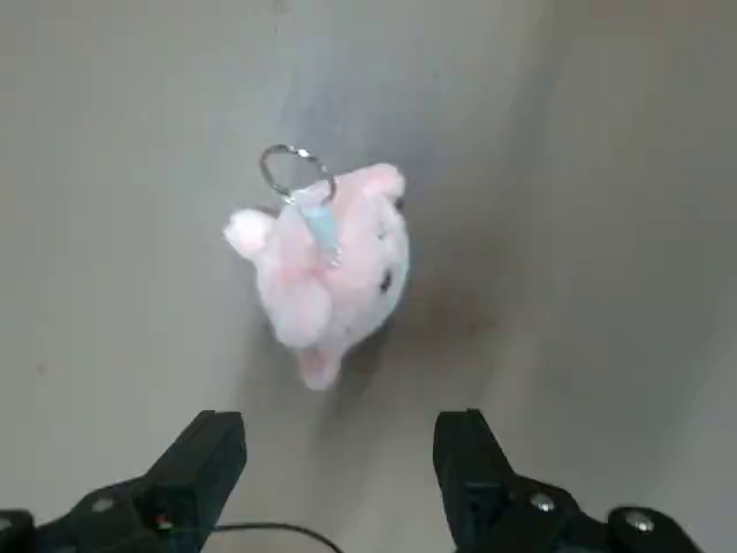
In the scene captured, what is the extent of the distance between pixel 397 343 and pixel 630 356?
0.145m

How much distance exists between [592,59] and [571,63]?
12 mm

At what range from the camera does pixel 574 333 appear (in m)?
0.269

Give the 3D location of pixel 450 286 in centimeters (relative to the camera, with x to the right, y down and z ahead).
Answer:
(4.6, 0.3, 26.1)

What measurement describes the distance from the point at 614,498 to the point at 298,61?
33.0cm

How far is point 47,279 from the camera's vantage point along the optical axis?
0.250 m

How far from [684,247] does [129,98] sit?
0.327m

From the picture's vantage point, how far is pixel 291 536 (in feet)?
0.922

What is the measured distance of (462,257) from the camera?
25.9 cm

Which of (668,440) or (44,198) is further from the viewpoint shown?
(668,440)

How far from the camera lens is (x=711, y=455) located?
11.26 inches

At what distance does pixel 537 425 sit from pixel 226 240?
21.9 cm

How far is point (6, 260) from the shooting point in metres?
0.247

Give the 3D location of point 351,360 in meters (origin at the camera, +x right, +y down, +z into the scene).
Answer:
(-0.012, 0.047, 0.265)

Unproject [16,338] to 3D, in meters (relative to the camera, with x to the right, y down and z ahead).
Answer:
(-0.204, 0.033, 0.254)

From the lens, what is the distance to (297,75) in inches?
9.42

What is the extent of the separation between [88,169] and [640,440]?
1.207 feet

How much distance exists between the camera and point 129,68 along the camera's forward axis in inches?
9.24

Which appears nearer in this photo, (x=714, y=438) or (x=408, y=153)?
(x=408, y=153)

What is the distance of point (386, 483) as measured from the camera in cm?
27.9

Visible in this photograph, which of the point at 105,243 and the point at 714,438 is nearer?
the point at 105,243
